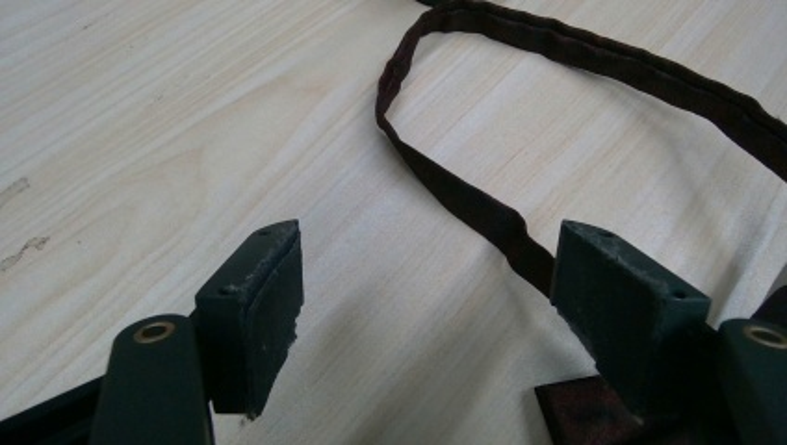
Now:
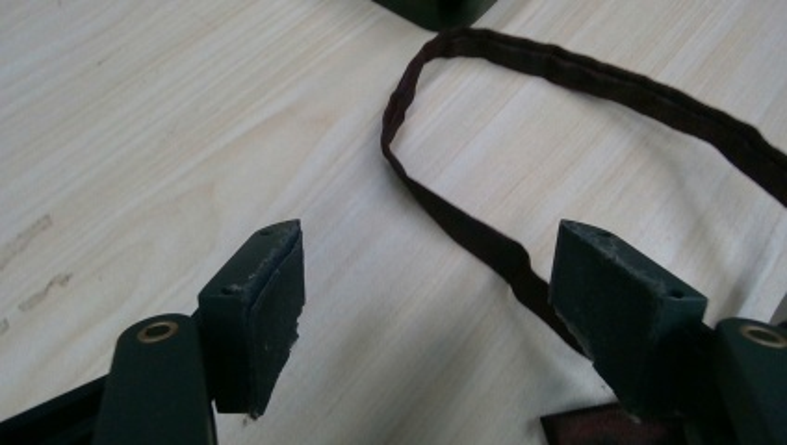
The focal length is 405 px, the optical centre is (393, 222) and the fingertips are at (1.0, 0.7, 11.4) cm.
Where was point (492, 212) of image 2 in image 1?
[488, 182]
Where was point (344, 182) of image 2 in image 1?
[336, 151]
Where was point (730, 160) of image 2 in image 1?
[728, 136]
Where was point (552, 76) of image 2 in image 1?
[549, 53]
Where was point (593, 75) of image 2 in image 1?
[591, 49]
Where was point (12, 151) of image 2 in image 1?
out of view
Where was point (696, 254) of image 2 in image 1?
[693, 229]
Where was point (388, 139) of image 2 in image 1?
[383, 109]
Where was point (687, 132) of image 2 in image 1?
[685, 108]
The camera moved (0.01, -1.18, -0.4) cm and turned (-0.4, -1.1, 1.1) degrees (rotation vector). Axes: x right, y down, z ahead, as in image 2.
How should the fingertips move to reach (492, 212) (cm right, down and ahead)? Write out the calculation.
Match in image 1: (488, 182)
Lens distortion: small
Corrected for the turn = (488, 182) rotated by (0.4, 1.1, -1.1) degrees = (495, 177)
Parallax in y = 177 − 212 = -35 px
Pixels from centre = 177 − 222 = -45 px
Depth = (focal length × move down − pixels from centre × move ahead) ÷ parallax = (405 × (-1.18) − (-45) × (-0.4)) ÷ (-35) = (-477.9 − 18) ÷ (-35) = -495.9 ÷ (-35) = 14.2 cm
Right of the camera = (x − centre x) × depth ÷ focal length = (492 − 393) × 14.2 ÷ 405 = 3.5 cm
Down from the camera = (y − centre y) × depth ÷ focal length = (212 − 222) × 14.2 ÷ 405 = -0.4 cm
Offset = (right, down, depth) − fingertips = (3.5, -0.4, 14.2) − (1.0, 0.7, 11.4) = (2.5, -1.1, 2.8) cm
Between the fingers? no
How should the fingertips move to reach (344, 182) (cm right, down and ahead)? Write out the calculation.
Match in image 1: (336, 151)
Lens distortion: small
Corrected for the turn = (336, 151) rotated by (0.4, 1.1, -1.1) degrees = (342, 149)
Parallax in y = 149 − 182 = -33 px
Pixels from centre = 149 − 222 = -73 px
Depth = (focal length × move down − pixels from centre × move ahead) ÷ parallax = (405 × (-1.18) − (-73) × (-0.4)) ÷ (-33) = (-477.9 − 29.2) ÷ (-33) = -507.1 ÷ (-33) = 15.4 cm
Right of the camera = (x − centre x) × depth ÷ focal length = (344 − 393) × 15.4 ÷ 405 = -1.9 cm
Down from the camera = (y − centre y) × depth ÷ focal length = (182 − 222) × 15.4 ÷ 405 = -1.5 cm
Offset = (right, down, depth) − fingertips = (-1.9, -1.5, 15.4) − (1.0, 0.7, 11.4) = (-2.9, -2.2, 4.0) cm
Between the fingers? no
